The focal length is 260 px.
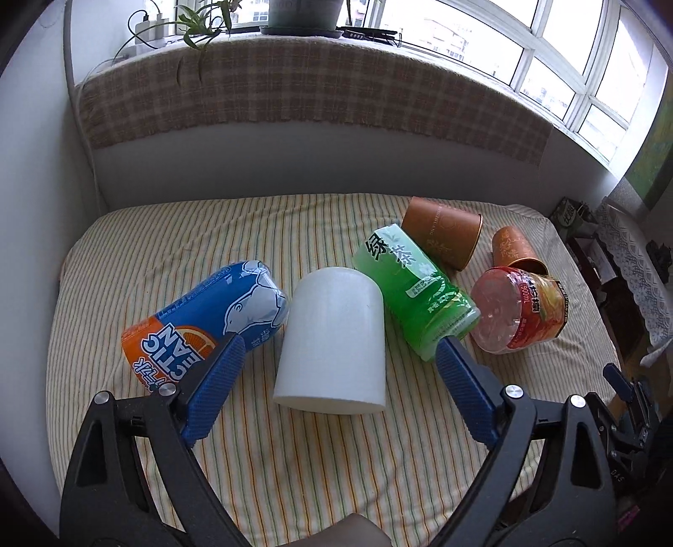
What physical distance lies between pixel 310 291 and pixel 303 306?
1.1 cm

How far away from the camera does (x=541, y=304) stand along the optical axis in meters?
0.17

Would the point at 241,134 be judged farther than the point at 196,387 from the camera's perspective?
Yes

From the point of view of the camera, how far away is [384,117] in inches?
13.87

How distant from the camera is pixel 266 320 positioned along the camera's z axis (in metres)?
0.17

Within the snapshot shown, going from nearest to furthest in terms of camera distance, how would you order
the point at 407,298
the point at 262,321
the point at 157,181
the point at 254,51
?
the point at 262,321 < the point at 407,298 < the point at 254,51 < the point at 157,181

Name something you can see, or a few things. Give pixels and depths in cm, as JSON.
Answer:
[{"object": "green bottle", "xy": [414, 290], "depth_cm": 19.5}, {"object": "striped desk", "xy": [295, 459], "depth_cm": 15.2}, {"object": "white cup", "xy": [335, 337], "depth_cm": 14.5}, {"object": "red bottle", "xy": [515, 312], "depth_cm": 17.8}]

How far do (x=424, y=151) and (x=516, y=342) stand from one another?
358mm

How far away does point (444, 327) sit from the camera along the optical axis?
0.574 ft

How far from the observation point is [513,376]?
0.21 metres

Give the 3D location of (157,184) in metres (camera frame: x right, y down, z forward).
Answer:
(-0.306, -0.138, 0.347)

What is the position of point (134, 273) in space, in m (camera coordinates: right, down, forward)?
(-0.219, 0.007, 0.216)

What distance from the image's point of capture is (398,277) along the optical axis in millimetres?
206

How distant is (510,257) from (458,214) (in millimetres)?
82

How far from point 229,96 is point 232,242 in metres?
0.21

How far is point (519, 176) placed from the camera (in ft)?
1.60

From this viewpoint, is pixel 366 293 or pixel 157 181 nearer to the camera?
pixel 366 293

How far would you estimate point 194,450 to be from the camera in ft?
0.45
